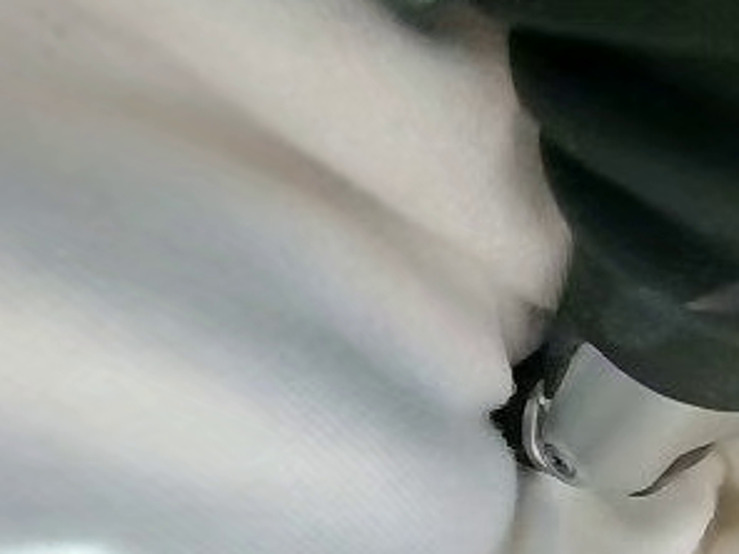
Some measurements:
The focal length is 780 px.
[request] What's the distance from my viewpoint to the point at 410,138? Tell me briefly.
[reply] The range from the camera to the point at 410,138 is 2.8 in.
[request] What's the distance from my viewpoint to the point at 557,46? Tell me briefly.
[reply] The range from the camera to the point at 557,46 is 2.7 in.
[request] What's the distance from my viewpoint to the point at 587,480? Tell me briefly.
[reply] The range from the camera to the point at 587,480 is 3.8 in.
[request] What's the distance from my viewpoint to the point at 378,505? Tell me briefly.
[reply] The range from the camera to the point at 378,505 is 3.1 in.
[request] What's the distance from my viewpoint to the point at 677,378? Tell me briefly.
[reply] The range from the camera to the point at 677,378 is 3.1 in.
